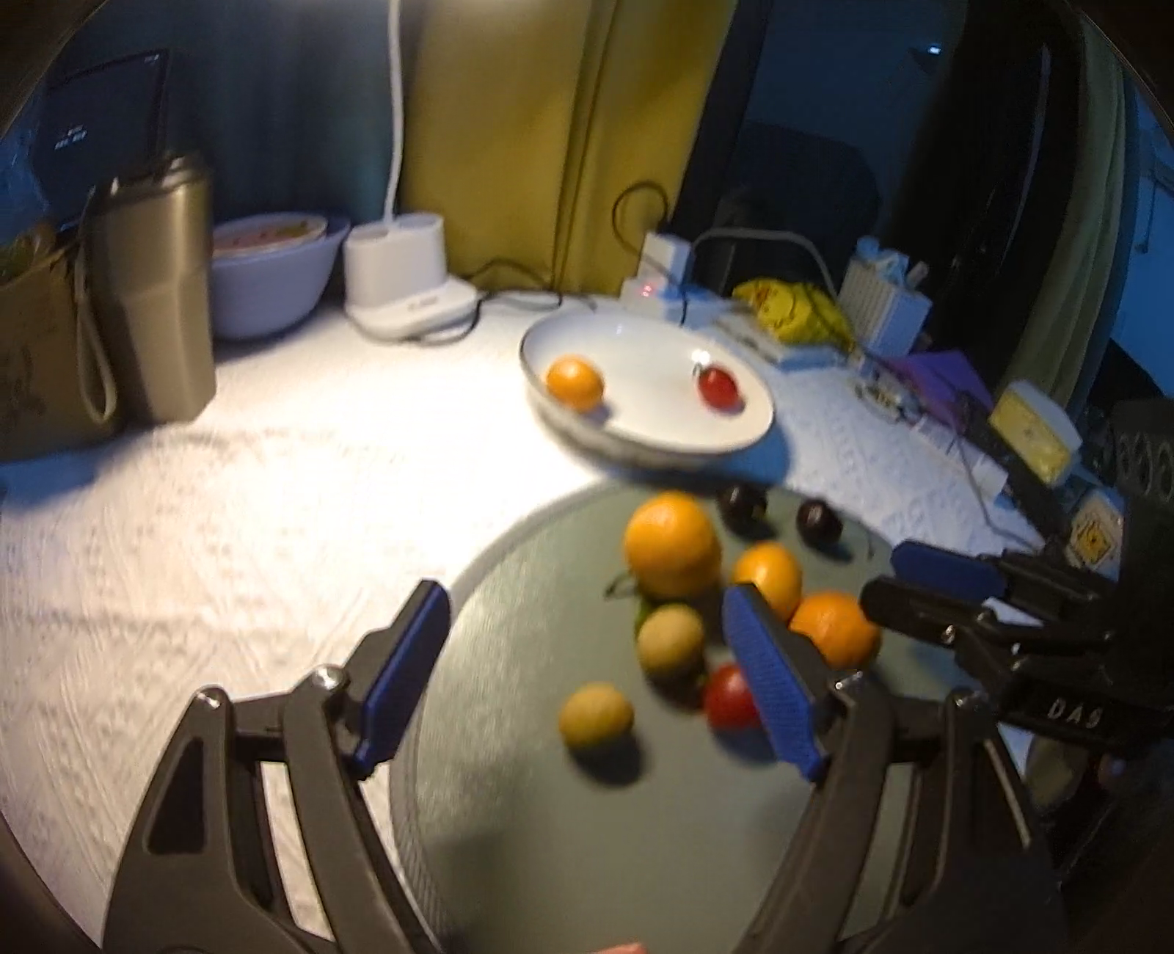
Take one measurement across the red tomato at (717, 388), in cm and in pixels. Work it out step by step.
True size ≈ 3.5 cm
Endpoints: (709, 366), (726, 412)
Size in pixels = sqrt((726 - 709)^2 + (412 - 366)^2) = 49 px
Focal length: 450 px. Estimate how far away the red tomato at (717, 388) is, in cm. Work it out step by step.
Depth = focal length * true size / size in pixels = 450 * 3.5 / 49 = 32.1 cm
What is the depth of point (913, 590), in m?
0.12
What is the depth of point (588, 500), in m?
0.23
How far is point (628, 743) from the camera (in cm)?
14.1
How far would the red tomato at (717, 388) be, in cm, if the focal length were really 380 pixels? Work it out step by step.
Depth = focal length * true size / size in pixels = 380 * 3.5 / 49 = 27.1 cm
